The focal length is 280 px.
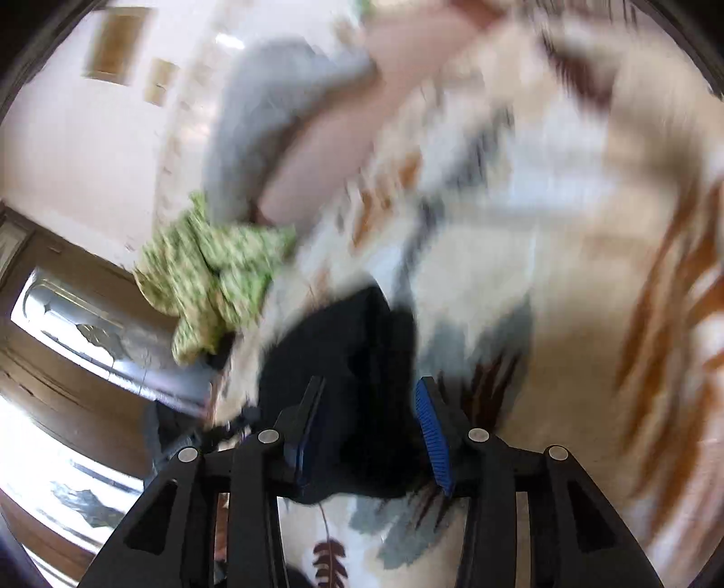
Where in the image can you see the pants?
[344,362]

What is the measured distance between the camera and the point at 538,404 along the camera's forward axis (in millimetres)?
107

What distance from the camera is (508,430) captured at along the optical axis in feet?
0.373

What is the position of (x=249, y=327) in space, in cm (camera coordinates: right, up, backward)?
(-30.6, -3.8, -67.2)

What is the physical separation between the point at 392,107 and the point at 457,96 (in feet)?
0.637

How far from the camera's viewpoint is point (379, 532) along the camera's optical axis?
0.145 m

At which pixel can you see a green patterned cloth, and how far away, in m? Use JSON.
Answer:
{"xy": [213, 272], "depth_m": 0.666}

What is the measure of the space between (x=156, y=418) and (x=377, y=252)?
0.334 m

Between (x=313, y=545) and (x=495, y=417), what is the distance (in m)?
0.215

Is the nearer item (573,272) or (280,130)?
(573,272)

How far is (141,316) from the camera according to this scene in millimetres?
1100

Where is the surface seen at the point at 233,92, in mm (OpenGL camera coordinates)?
(-309, 499, -432)

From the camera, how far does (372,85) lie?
37.8 cm

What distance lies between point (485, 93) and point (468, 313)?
252mm

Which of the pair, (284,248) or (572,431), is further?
(284,248)

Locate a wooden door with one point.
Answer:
(68, 324)

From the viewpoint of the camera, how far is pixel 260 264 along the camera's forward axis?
0.619 metres

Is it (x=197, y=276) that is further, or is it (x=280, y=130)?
(x=197, y=276)

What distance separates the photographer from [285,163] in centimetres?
52.9

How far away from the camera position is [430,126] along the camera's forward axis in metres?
0.289
